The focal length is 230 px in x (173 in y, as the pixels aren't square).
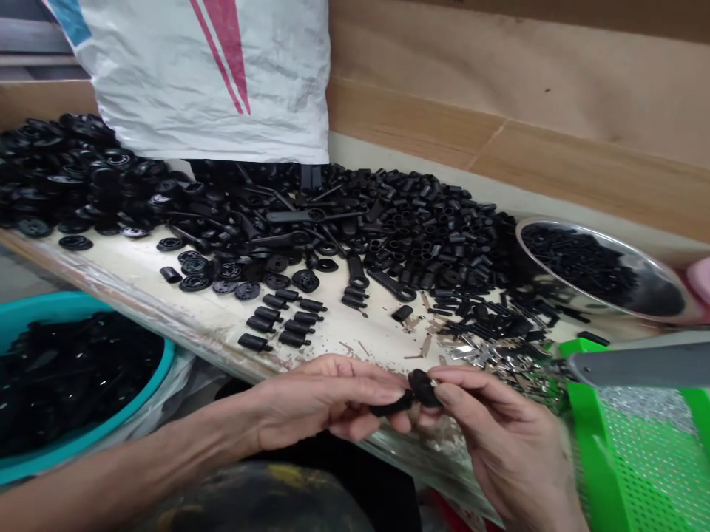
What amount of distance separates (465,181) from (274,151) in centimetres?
40.3

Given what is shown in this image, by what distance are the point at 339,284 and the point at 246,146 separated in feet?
1.096

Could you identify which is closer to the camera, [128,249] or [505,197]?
[128,249]

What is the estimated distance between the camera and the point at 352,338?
0.303 m

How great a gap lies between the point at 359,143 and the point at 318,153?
0.561 ft

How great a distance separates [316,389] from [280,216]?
0.297 metres

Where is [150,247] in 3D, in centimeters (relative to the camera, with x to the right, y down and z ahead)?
(-31.4, -3.7, 31.8)

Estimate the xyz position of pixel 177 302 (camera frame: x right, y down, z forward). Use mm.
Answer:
(-232, 63, 274)

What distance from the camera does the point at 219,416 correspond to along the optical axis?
15.6 centimetres

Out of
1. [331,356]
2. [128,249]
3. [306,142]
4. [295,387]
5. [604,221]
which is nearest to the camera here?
[295,387]

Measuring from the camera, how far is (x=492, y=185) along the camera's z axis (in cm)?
52.5

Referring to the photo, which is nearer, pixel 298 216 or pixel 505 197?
pixel 298 216

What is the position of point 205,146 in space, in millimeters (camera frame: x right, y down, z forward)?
(-235, -249, 335)

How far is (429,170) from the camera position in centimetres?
53.7

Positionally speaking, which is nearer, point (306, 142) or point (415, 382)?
point (415, 382)

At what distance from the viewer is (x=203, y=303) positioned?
0.926ft

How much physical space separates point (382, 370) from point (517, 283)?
0.367 meters

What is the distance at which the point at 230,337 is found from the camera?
0.260 metres

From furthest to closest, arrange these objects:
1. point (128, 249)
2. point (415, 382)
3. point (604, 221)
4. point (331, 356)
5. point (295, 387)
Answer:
point (604, 221) → point (128, 249) → point (331, 356) → point (415, 382) → point (295, 387)

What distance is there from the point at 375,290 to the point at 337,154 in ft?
1.605

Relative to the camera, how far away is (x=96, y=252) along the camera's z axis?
0.294 metres

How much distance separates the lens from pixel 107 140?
1.033 ft

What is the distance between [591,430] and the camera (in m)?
0.286
